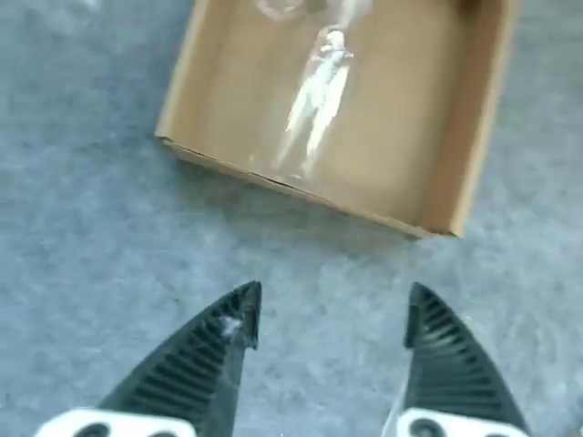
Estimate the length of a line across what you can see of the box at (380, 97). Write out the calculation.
Physical span ≈ 15.7 cm
Endpoints: (181, 49), (492, 125)
Span in pixels = √((492 − 181)² + (125 − 49)²) = 320 px
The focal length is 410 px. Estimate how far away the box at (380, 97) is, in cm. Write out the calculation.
Distance from the camera = focal length × physical span / span in pixels = 410 × 15.7 / 320 = 20.1 cm
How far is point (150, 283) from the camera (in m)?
0.227
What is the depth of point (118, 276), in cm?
22.6
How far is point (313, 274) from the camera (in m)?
0.234
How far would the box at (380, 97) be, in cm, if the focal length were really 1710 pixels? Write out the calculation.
Distance from the camera = focal length × physical span / span in pixels = 1710 × 15.7 / 320 = 83.9 cm
